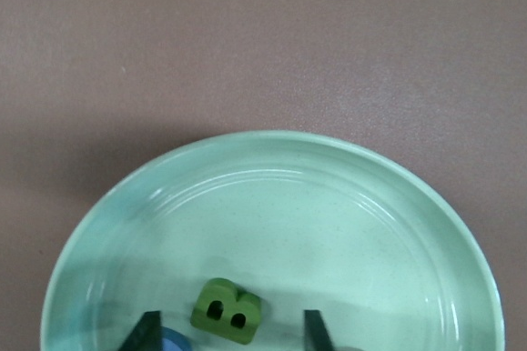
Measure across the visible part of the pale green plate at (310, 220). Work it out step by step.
True size ≈ 17.8 cm
Edge pixels: (54, 272), (490, 272)
Size in the image = 490 − 54 = 436 px
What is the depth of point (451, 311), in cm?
16.0
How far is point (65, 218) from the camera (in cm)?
16.8
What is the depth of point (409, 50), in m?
0.153
